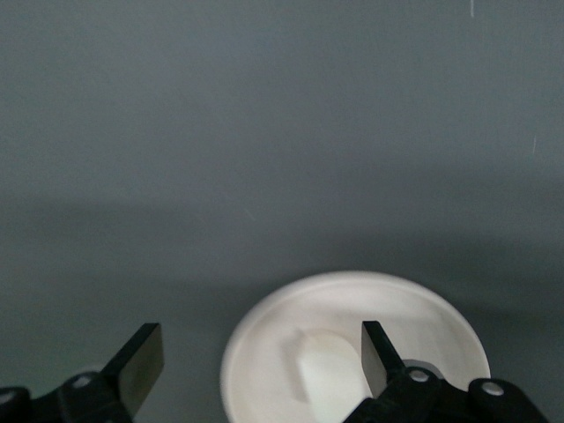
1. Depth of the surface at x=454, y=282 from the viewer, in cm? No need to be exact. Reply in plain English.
The surface at x=454, y=282 appears at a camera distance of 26 centimeters.
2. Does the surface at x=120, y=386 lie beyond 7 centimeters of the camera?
yes
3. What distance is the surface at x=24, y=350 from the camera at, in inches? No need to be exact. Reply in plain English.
The z-distance from the camera to the surface at x=24, y=350 is 12 inches.
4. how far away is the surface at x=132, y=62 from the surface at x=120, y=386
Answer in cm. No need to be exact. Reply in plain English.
Straight-line distance, the surface at x=120, y=386 to the surface at x=132, y=62: 22 centimeters.
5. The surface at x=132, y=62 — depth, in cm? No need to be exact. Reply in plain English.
The distance from the camera to the surface at x=132, y=62 is 24 centimeters.
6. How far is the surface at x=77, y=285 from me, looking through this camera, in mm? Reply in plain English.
The distance between the lens and the surface at x=77, y=285 is 287 millimeters.
